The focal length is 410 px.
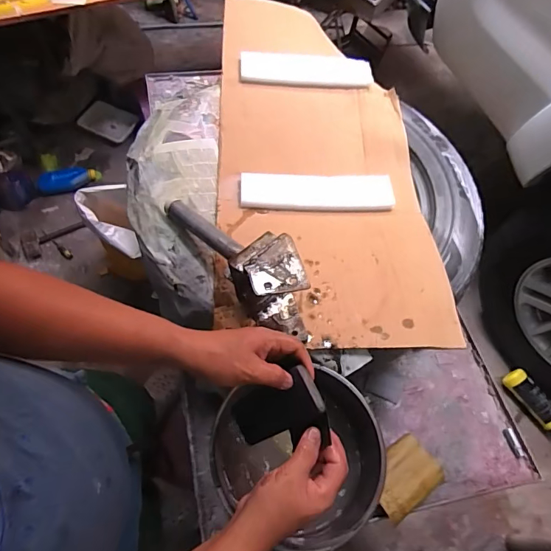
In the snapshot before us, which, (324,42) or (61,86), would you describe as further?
(61,86)

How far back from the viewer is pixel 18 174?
5.520 feet

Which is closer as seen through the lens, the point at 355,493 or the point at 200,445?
the point at 355,493

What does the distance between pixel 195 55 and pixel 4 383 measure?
2335 mm

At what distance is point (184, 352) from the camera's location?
436 millimetres

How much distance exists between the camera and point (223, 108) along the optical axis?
0.849 metres

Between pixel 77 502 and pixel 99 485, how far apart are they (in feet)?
0.134

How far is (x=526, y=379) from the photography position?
1.551 meters

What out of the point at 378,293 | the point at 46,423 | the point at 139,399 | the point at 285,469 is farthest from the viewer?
the point at 139,399

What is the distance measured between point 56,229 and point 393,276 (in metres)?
1.530

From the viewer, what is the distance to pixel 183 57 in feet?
7.301

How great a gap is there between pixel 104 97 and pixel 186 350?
1.952m

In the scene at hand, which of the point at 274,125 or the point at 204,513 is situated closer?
the point at 204,513

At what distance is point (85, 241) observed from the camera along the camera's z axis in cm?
172.7

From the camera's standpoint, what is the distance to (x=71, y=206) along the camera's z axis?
172.6 centimetres

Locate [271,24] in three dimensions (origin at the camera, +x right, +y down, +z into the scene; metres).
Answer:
(-0.010, -0.595, 0.963)

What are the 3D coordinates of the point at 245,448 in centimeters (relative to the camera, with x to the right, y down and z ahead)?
(-4.6, 26.0, 62.0)

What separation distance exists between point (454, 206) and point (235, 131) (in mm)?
452

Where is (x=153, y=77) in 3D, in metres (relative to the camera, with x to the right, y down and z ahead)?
(-0.360, -0.584, 1.181)

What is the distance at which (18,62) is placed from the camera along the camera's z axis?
176.2 centimetres

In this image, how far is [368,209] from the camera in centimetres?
78.4

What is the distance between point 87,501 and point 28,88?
81.16 inches

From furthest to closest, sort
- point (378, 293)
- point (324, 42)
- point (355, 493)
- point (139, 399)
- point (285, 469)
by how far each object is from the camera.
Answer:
point (139, 399)
point (324, 42)
point (378, 293)
point (355, 493)
point (285, 469)
